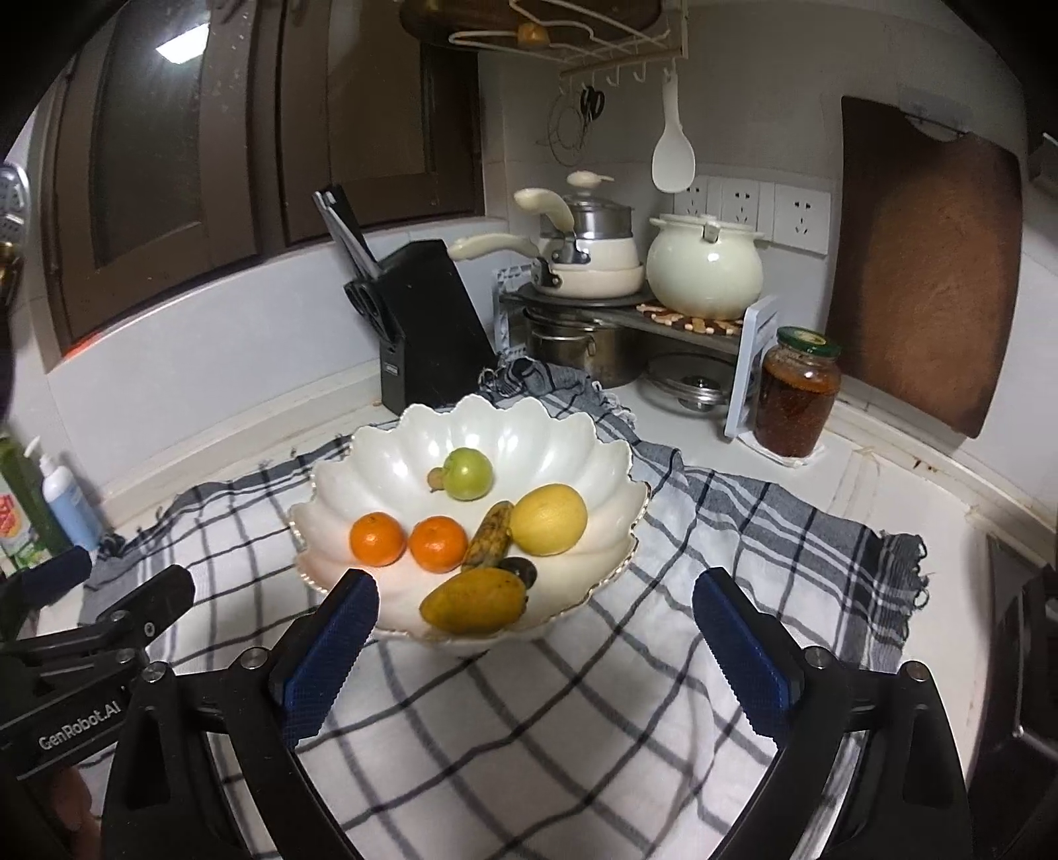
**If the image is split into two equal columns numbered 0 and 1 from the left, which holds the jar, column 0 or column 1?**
Column 1

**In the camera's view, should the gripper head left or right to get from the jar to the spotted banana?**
Left

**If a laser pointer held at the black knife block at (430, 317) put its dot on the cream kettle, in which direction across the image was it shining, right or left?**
Right

